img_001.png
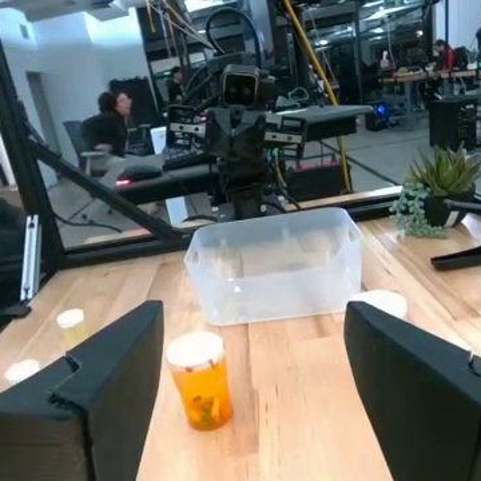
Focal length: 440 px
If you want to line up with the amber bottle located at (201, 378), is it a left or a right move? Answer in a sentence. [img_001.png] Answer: Relative to my fingers, the amber bottle located at (201, 378) is on my left.
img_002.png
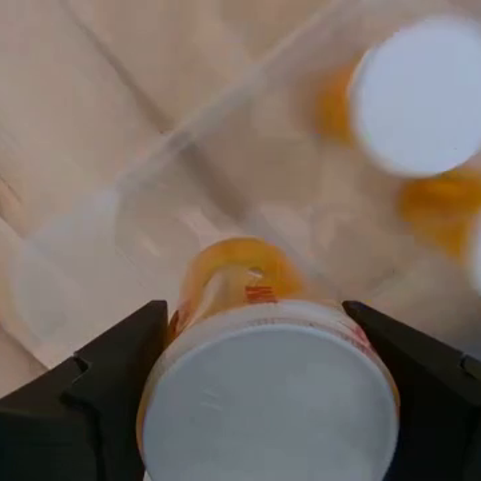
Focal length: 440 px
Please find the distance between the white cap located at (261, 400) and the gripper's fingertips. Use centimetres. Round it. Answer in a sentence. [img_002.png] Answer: Measured at the fingertips, my distance to the white cap located at (261, 400) is 4 cm.
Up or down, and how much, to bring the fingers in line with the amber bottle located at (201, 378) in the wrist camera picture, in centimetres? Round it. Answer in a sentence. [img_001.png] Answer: The TCP, moving up or down in the tool frame to center on the amber bottle located at (201, 378), needs to go 15 cm down.
